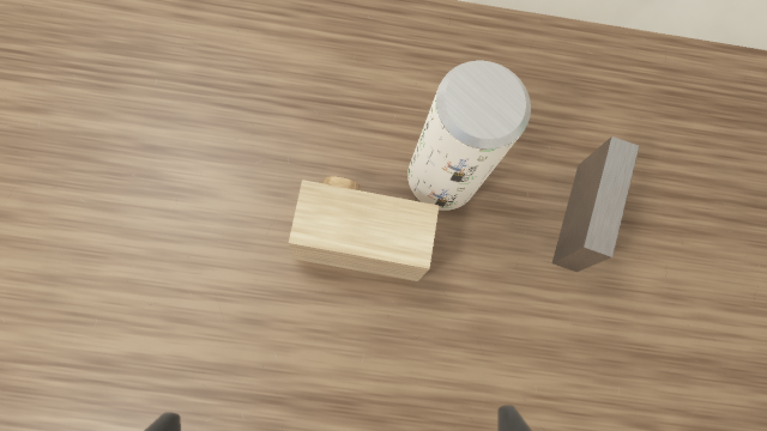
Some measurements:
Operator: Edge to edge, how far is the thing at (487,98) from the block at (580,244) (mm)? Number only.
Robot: 71
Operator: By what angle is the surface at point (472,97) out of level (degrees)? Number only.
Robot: 0
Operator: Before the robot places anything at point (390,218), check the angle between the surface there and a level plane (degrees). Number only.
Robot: 0
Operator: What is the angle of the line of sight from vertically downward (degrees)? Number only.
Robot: 16
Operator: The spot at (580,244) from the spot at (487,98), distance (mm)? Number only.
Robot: 131
